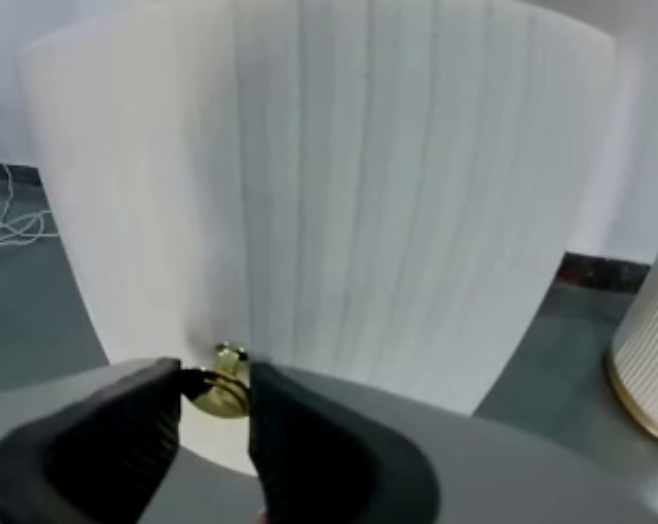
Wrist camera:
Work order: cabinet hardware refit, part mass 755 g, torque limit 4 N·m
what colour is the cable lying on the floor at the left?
The cable is white.
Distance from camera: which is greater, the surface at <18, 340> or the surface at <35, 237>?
The farther one is the surface at <35, 237>.
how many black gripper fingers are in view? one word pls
Two
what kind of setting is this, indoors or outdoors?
It's indoors, in a room with pale walls and a grey-green floor.
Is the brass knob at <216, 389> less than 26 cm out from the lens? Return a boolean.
true
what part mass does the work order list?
The work order lists a part mass of 755 g.
